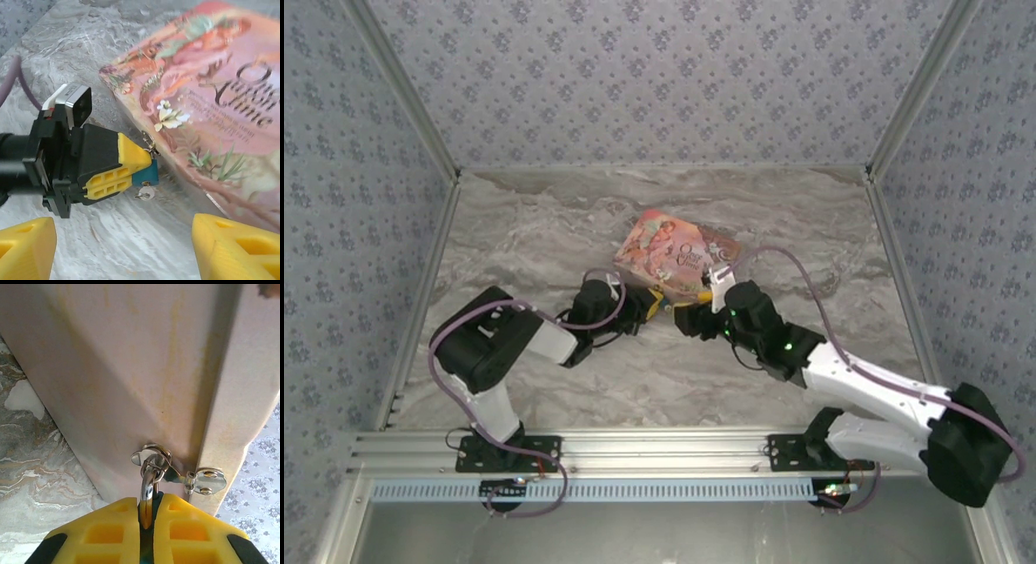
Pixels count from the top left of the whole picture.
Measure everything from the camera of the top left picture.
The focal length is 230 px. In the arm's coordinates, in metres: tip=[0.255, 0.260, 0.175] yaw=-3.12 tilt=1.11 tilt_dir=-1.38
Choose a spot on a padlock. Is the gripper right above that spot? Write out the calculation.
Padlock: at (150, 172)
Where the gripper would land: (180, 271)
Error right in the picture ≈ -0.007 m
Error up in the picture ≈ 0.077 m
Picture right, in the arm's axes = (cos(yaw), sin(yaw)) = (cos(-3.12), sin(-3.12)) = (-1.000, -0.022)
Picture up, in the arm's axes = (-sin(yaw), cos(yaw)) = (0.022, -1.000)
Move = error right × picture right + error up × picture up = -0.007 × (-1.000, -0.022) + 0.077 × (0.022, -1.000) = (0.009, -0.077) m
Goal = tip + move = (0.255, 0.260) + (0.009, -0.077) = (0.264, 0.183) m
Distance to move = √(0.009² + (-0.077)²) = 0.078 m
Lined up (within 0.02 m)? 0.078 ≥ 0.02, so no
